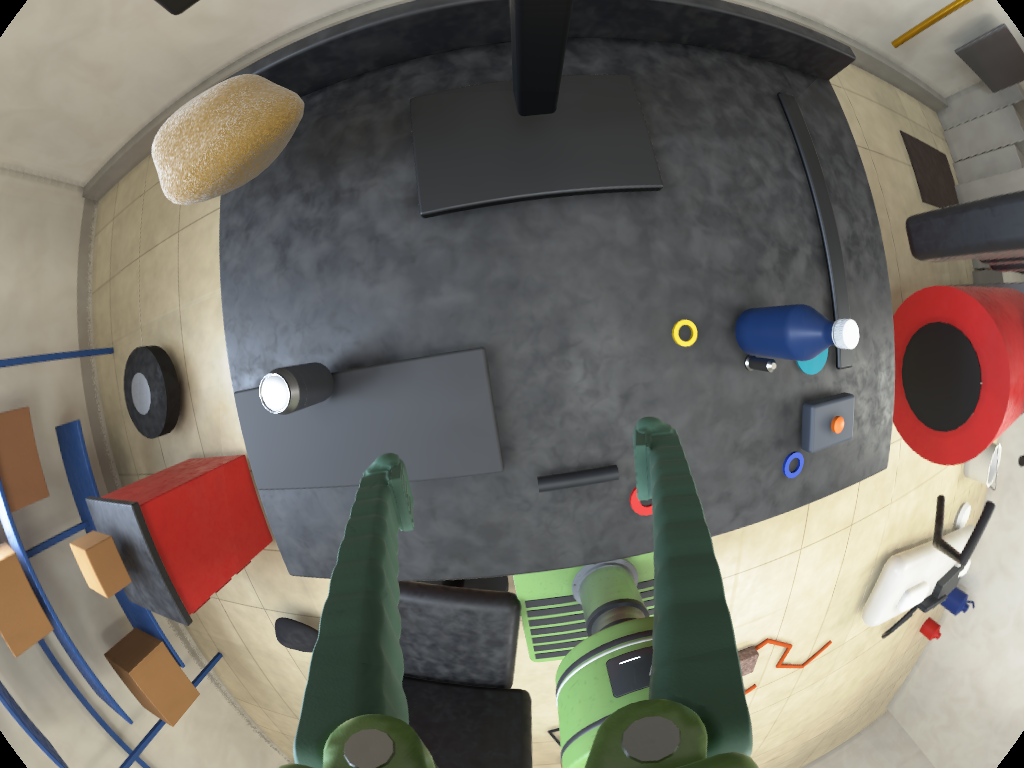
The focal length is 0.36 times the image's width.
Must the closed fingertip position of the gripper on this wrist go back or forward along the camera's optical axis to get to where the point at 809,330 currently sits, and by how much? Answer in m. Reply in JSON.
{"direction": "forward", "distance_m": 0.121}

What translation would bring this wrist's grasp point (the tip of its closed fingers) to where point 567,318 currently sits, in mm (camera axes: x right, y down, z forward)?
(73, -145, 290)

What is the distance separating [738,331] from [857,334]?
211 mm

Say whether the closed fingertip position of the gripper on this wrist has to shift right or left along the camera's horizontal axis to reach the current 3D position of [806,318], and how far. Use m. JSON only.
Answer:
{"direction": "right", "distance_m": 0.357}

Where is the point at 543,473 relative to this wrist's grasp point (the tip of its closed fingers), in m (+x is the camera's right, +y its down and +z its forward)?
(0.042, 0.082, 0.320)

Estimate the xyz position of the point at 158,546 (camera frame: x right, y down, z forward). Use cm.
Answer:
(-129.9, 59.7, 83.2)

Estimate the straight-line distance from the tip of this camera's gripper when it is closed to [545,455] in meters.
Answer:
0.324

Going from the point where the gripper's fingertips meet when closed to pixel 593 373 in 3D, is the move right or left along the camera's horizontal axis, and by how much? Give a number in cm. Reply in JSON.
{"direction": "right", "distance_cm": 11.2}

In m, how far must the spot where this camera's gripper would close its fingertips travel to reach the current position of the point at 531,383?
0.309

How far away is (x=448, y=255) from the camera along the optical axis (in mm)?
510

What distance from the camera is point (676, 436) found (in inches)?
7.50

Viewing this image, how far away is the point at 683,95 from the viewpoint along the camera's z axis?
1.511 ft

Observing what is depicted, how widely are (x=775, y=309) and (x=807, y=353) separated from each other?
0.271 ft

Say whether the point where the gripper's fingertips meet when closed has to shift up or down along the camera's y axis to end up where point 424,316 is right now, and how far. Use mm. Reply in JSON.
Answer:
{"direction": "up", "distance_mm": 150}

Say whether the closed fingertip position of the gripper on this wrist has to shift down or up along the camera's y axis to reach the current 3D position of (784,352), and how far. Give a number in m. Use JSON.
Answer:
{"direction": "up", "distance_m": 0.094}

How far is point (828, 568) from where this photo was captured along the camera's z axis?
1.508 metres

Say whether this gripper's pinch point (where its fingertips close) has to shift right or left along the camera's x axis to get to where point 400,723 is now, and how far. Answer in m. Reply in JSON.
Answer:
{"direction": "left", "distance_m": 0.025}

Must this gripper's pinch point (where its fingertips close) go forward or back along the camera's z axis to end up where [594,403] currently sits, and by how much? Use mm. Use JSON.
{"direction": "forward", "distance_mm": 305}

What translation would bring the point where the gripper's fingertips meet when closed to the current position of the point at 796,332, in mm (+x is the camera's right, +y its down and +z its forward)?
(348, -116, 138)

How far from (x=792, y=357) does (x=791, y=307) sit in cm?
6.5
